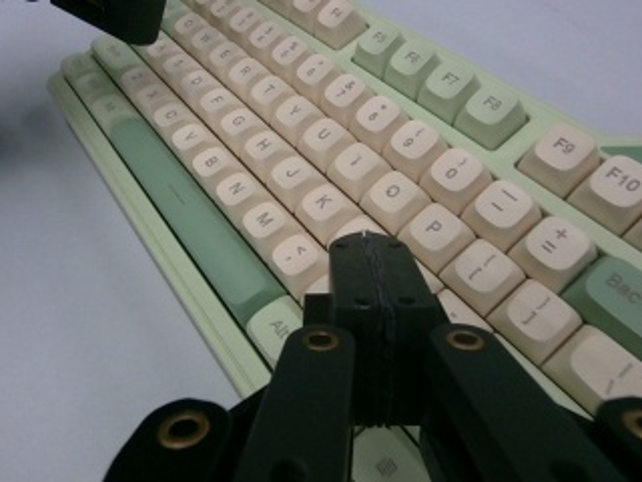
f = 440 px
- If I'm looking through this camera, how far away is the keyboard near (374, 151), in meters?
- That's 0.160 meters.
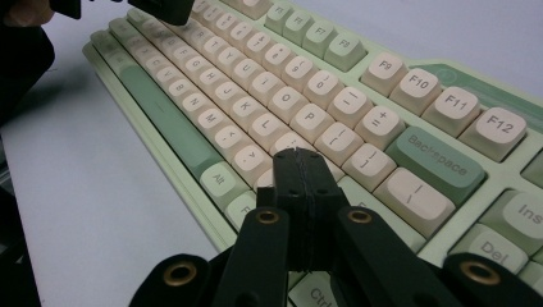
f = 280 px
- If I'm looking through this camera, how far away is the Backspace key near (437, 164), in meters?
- That's 0.115 meters.
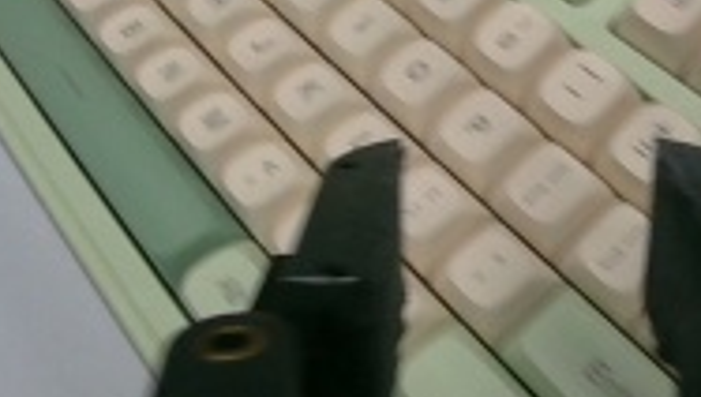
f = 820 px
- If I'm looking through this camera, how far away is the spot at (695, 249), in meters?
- That's 0.081 meters.
